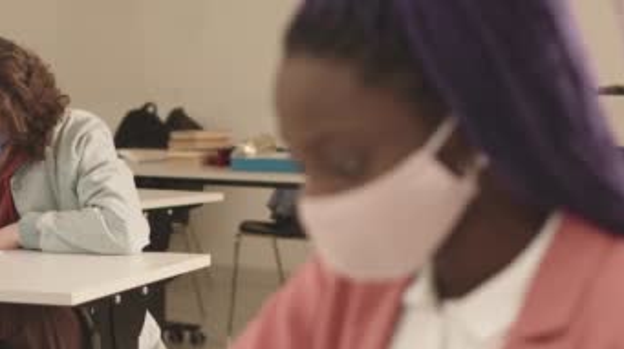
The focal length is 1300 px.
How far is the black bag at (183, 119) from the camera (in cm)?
752.7
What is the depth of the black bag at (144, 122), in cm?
742.6
